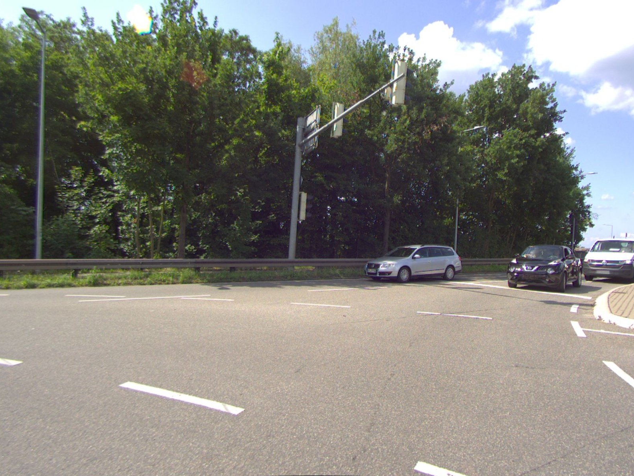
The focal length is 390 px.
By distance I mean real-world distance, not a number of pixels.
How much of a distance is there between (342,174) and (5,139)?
62.3 ft

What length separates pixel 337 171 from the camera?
20.9 m

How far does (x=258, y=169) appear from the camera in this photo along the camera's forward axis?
17.6m

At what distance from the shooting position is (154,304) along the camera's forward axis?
8.36 meters

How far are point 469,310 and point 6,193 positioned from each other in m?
16.7

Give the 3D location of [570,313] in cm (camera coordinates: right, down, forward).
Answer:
(552, 158, 847)

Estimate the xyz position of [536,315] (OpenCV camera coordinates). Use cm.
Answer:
(455, 153, 806)

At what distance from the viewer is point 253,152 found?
19.1 metres

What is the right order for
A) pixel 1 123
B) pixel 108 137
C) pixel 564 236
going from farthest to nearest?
pixel 564 236 → pixel 1 123 → pixel 108 137

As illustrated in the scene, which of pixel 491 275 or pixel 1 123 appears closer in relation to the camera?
pixel 491 275

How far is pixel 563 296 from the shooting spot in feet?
36.0

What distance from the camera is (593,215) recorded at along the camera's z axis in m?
35.1

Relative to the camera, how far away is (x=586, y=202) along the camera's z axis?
3537 cm

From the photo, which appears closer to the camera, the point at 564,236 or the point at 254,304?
the point at 254,304

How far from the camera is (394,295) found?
1025 cm

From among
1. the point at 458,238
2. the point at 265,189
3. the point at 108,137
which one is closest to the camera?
the point at 108,137

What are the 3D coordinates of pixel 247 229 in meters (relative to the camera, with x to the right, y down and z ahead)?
(-4.01, -0.46, 22.42)

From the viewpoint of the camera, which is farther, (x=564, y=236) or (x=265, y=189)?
(x=564, y=236)

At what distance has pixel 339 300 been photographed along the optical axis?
9.21m

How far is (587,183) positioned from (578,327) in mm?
32072

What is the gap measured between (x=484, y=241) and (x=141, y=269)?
24286mm

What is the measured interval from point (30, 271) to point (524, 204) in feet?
104

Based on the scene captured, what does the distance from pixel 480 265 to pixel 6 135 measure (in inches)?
1102
